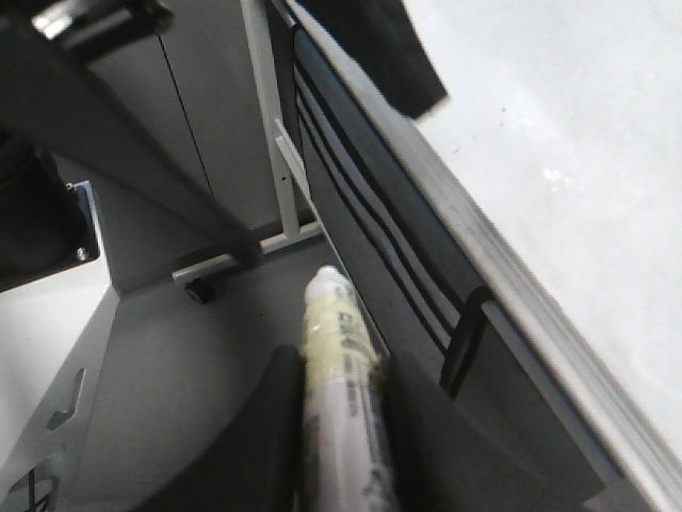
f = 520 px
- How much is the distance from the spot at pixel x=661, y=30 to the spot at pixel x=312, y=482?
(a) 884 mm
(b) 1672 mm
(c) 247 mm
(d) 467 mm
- c
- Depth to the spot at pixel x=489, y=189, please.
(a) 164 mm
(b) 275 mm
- b
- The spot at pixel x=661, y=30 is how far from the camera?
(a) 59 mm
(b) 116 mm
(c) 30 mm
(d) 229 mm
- d
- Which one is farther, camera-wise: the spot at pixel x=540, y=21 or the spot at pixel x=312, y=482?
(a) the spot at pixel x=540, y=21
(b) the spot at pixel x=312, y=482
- a
